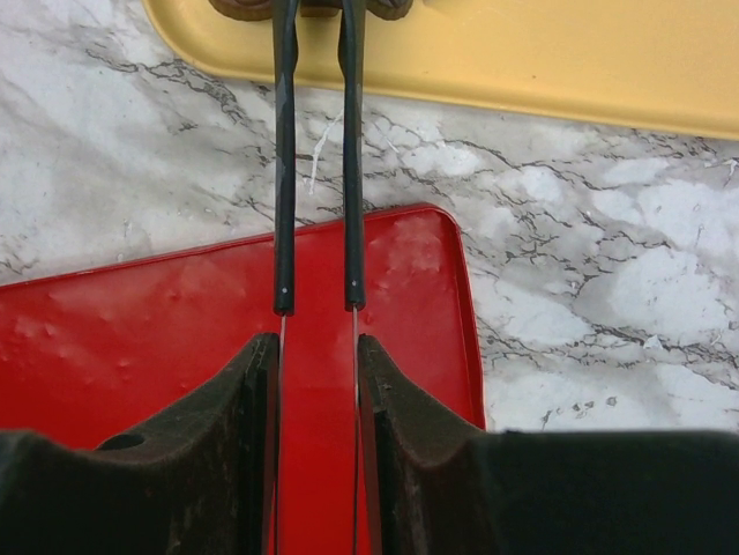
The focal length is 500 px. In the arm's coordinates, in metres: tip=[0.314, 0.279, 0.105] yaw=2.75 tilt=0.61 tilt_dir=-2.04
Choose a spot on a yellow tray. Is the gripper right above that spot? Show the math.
Yellow tray: pixel (685, 66)
Going straight down, the gripper lands at: (315, 272)
Offset right in the picture: about 0.160 m
Offset up in the picture: about 0.089 m
Picture right, in the arm's axes = (cos(yaw), sin(yaw)) = (cos(2.75), sin(2.75)) = (-0.924, 0.382)
Picture up, in the arm's axes = (-sin(yaw), cos(yaw)) = (-0.382, -0.924)
Move = offset right * picture right + offset up * picture up = 0.160 * (-0.924, 0.382) + 0.089 * (-0.382, -0.924) = (-0.182, -0.021) m
New position = tip + move = (0.314, 0.279) + (-0.182, -0.021) = (0.132, 0.258) m
Length of the move = sqrt((-0.182)^2 + (-0.021)^2) = 0.183 m
Lined up (within 0.02 m)? 0.183 >= 0.02, so no
